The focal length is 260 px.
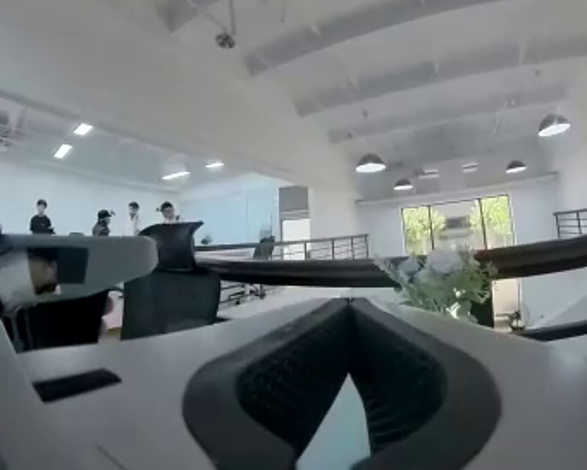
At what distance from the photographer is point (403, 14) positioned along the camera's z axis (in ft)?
7.481

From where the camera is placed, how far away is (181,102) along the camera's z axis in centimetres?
376.4

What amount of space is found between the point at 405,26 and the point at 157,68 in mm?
3616

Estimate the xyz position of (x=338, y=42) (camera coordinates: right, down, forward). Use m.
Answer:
(0.507, -2.595, 2.862)

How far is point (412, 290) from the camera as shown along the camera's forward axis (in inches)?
17.62

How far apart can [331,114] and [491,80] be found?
3.287m

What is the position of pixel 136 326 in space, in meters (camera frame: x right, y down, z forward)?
(-0.566, 0.342, 0.925)

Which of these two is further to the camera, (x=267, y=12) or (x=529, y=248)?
(x=267, y=12)

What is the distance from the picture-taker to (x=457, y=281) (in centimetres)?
38.8

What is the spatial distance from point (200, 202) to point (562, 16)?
8.343 m

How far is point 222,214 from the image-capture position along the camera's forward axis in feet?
22.139

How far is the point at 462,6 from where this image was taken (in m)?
1.867

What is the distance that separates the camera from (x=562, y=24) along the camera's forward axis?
5.190ft

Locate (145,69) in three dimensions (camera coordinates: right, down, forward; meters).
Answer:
(-2.266, -2.200, 3.154)

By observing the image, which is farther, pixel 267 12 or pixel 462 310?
pixel 267 12

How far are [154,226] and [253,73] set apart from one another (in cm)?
388.1

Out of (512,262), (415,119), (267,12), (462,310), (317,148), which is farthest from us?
(317,148)

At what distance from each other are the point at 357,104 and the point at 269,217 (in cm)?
336.7

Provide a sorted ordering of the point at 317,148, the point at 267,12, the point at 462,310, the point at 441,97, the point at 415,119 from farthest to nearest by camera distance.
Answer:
the point at 317,148
the point at 415,119
the point at 441,97
the point at 267,12
the point at 462,310

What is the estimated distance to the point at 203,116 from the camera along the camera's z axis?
4.114 meters

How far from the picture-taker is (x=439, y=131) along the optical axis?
5.058 meters

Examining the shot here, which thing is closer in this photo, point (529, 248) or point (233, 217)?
point (529, 248)

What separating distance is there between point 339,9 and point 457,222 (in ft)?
18.197
